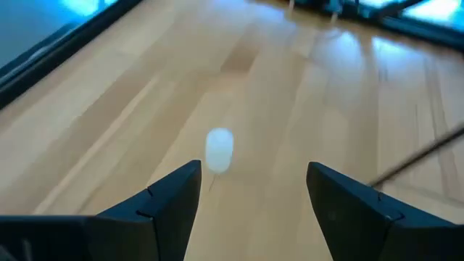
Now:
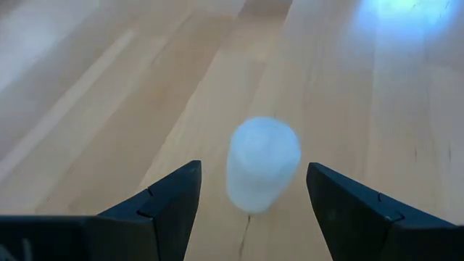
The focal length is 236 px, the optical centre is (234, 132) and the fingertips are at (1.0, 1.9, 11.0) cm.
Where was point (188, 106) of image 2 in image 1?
[186, 124]
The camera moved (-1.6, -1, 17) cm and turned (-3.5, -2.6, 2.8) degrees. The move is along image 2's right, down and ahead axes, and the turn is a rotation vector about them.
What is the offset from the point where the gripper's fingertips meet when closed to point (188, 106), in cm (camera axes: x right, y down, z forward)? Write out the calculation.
Same point in image 1: (186, 124)
Lens distortion: small
Corrected for the turn = (186, 124) rotated by (3.5, 2.6, -2.8) degrees = (196, 112)
Shift in x = 196 - 188 = 8 px, too small to triangulate
Depth by eye: about 18.5 cm
Right of the camera = (x - centre x) * depth / focal length = (188 - 234) * 18.5 / 236 = -3.6 cm
Down from the camera = (y - centre y) * depth / focal length = (106 - 132) * 18.5 / 236 = -2.0 cm
Offset = (right, down, depth) - fingertips = (-3.6, -2.0, 18.5) - (1.0, 1.9, 11.0) = (-4.6, -3.9, 7.5) cm
Between the fingers? no
